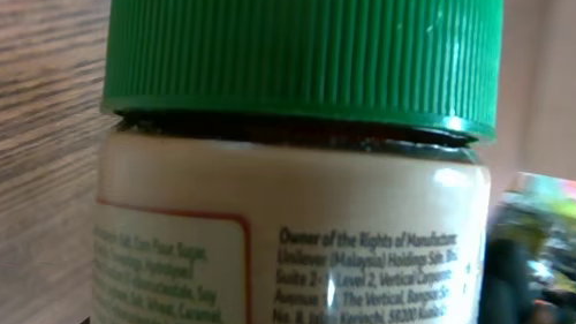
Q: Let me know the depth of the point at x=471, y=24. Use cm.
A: about 5.7 cm
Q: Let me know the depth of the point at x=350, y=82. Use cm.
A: about 5.0 cm
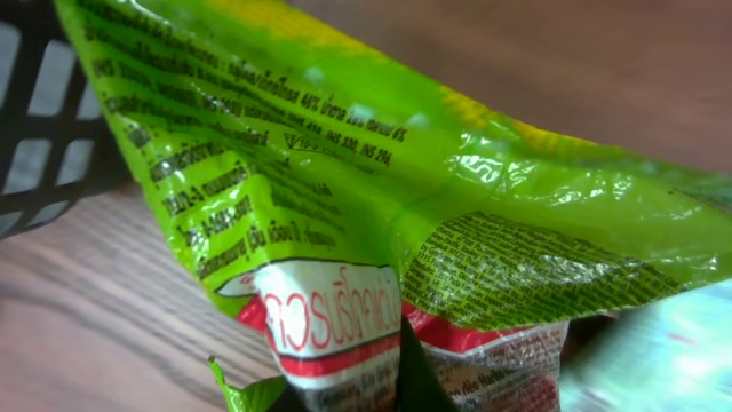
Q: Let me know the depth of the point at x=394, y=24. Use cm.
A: about 20.2 cm
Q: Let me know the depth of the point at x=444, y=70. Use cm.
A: about 20.2 cm
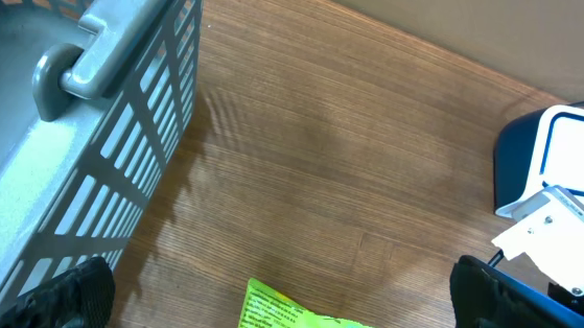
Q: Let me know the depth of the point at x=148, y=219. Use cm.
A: about 34.5 cm
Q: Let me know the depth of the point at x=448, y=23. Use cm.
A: about 43.8 cm
